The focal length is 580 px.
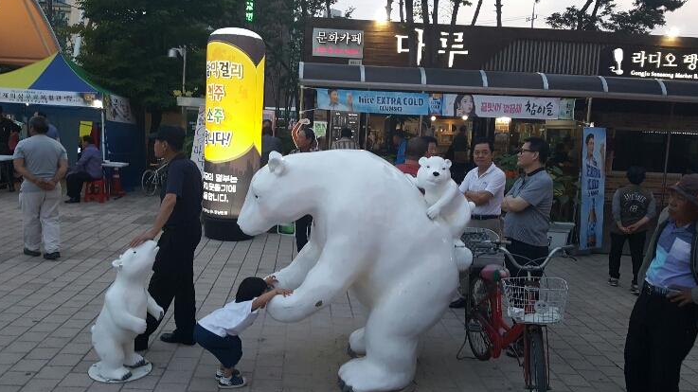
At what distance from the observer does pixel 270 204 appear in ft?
12.2

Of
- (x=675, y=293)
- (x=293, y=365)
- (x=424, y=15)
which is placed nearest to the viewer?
(x=675, y=293)

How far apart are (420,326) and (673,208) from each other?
1.64 metres

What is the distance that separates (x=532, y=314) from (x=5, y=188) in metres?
13.2

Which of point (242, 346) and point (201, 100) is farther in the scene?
point (201, 100)

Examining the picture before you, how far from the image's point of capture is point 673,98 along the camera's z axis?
32.5 feet

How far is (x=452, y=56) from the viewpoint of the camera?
1381 cm

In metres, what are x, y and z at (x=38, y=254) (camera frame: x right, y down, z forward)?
(-3.91, 0.73, 7.26)

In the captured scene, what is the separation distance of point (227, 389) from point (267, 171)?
1.48m

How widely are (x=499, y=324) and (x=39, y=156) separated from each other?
18.8 feet

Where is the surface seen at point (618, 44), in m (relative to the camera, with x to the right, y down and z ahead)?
(6.40, -3.58, 13.85)

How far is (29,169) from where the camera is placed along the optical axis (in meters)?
6.92

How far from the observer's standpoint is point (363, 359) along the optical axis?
389 cm

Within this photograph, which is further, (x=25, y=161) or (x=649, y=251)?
(x=25, y=161)

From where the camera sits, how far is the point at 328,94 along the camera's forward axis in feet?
30.8

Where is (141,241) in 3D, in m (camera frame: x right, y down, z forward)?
(-1.43, 0.32, 3.98)

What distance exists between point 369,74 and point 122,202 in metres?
6.30

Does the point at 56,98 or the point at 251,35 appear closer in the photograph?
the point at 251,35

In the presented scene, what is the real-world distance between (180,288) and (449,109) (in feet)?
20.7

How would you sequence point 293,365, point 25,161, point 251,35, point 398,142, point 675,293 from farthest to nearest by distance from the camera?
1. point 398,142
2. point 251,35
3. point 25,161
4. point 293,365
5. point 675,293

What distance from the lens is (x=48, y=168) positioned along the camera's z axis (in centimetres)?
702

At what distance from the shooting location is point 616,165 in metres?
12.9

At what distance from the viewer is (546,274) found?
25.4ft
